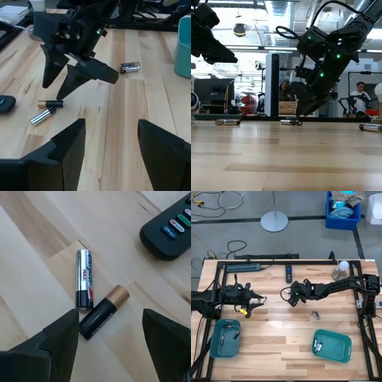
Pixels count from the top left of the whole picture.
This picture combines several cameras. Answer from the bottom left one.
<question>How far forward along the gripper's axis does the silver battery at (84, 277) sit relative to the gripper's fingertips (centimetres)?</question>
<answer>Close to 3.6 cm.</answer>
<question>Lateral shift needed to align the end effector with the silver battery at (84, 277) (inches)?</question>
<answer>For the silver battery at (84, 277): 0.7 in to the left.</answer>
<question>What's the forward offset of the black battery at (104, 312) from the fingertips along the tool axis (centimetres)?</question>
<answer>Roughly 1.9 cm.</answer>
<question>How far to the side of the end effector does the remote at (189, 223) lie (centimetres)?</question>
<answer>7.3 cm to the right.</answer>
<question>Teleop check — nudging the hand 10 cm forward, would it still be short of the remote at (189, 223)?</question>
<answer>no</answer>
